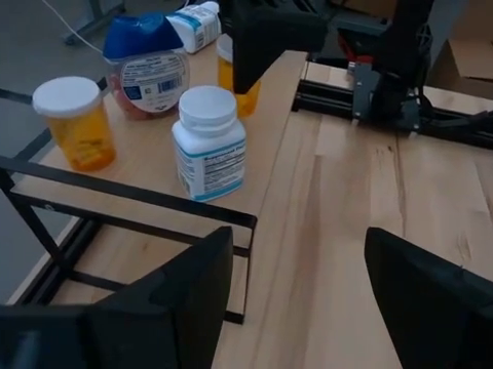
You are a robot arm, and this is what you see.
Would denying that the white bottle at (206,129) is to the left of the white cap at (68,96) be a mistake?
no
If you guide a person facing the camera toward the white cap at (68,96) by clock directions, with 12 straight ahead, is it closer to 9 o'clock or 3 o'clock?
3 o'clock
